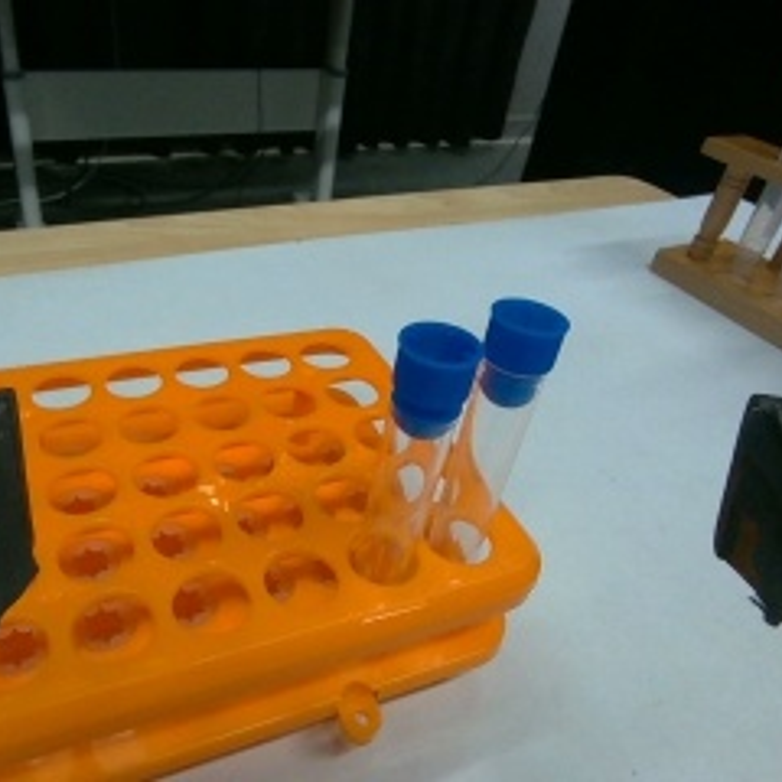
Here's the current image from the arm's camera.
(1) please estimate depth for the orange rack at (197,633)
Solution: 159 millimetres
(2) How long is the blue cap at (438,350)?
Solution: 23 millimetres
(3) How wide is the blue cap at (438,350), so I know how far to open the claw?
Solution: 15 millimetres
